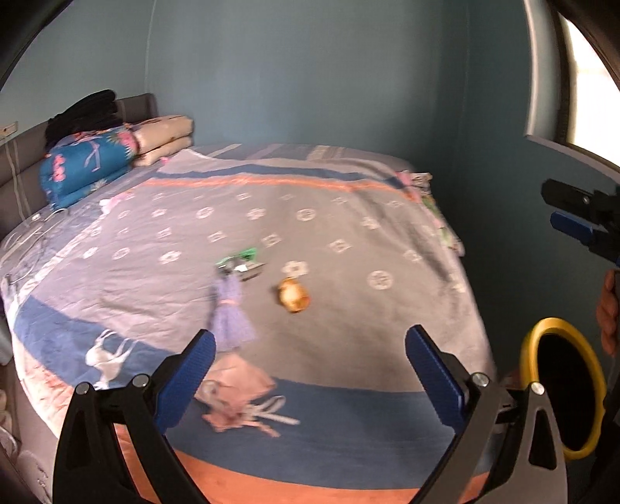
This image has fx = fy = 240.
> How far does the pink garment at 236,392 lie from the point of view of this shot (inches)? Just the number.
8.6
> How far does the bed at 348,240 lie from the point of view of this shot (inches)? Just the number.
20.5
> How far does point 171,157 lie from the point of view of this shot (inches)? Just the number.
36.4
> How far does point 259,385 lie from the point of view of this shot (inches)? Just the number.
9.5
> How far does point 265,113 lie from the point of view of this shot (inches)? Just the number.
59.2
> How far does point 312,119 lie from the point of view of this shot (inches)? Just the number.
57.9
